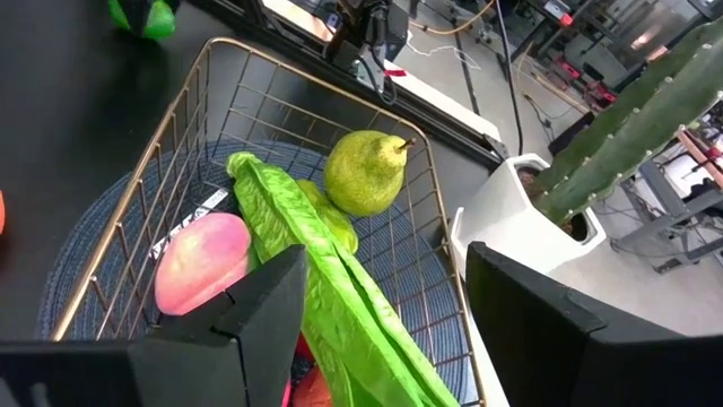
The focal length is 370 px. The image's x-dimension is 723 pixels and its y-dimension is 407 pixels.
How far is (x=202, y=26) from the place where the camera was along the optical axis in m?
0.503

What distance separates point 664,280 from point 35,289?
3962 mm

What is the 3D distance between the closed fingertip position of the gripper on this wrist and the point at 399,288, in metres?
0.300

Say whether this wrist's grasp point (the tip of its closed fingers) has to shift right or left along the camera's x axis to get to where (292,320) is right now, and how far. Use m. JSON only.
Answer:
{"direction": "left", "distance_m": 0.027}

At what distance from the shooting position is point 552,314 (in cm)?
6.5

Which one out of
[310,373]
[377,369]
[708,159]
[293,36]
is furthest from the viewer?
[708,159]

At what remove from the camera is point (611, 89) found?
4.443 m

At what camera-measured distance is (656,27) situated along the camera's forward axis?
400.7 centimetres

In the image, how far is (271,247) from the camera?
0.237 m

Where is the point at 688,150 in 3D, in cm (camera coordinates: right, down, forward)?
(250.5, -38.5, 274.8)

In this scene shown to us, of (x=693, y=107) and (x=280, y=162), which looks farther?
(x=280, y=162)

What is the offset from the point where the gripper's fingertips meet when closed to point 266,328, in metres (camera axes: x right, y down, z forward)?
(-0.029, 0.006, -0.038)

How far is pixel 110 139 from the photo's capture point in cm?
33.0

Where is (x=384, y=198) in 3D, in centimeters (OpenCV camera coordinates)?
(2.3, -0.3, 32.1)

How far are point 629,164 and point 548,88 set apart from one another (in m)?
4.809

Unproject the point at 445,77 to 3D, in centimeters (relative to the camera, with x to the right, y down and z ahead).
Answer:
(73.2, -104.3, 307.1)

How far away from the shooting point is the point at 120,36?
1.352 ft

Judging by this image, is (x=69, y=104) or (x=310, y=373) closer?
(x=310, y=373)

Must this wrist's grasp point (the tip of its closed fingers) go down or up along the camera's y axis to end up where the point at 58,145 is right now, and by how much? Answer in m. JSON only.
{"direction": "up", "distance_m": 0.066}

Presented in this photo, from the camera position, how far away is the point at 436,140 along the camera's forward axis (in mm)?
640

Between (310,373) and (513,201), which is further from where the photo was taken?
(513,201)

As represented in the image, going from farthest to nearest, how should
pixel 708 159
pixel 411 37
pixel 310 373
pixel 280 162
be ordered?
pixel 411 37 > pixel 708 159 > pixel 280 162 > pixel 310 373

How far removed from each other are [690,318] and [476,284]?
12.566 ft

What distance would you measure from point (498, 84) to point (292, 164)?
3.791 meters

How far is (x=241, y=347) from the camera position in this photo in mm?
60

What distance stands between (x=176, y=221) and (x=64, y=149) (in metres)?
0.107

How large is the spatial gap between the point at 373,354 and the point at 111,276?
21.4 cm
